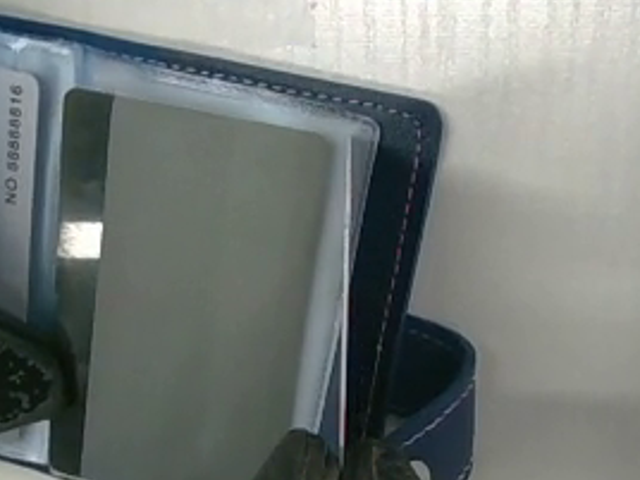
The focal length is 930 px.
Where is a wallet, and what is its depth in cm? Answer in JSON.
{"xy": [206, 220], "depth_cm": 18.6}
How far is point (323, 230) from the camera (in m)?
0.18
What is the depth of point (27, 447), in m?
0.21
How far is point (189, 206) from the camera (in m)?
0.19
